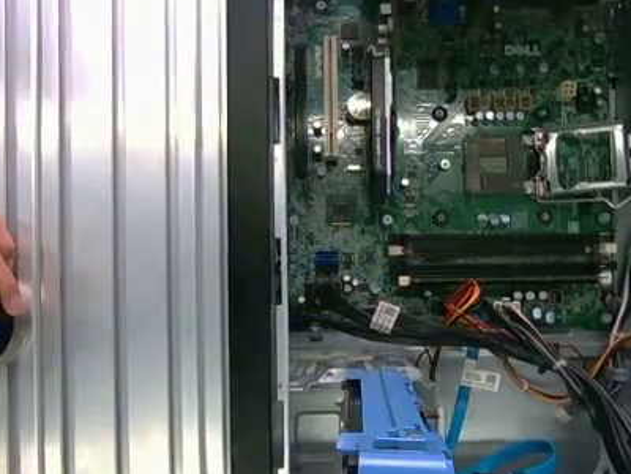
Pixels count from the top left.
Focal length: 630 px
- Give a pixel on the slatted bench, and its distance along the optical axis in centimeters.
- 87,136, 48.1 centimeters
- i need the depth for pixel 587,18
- ~45.8 centimeters.
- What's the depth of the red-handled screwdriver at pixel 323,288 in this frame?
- Not in the image.
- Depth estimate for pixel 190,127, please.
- ~47.9 centimeters.
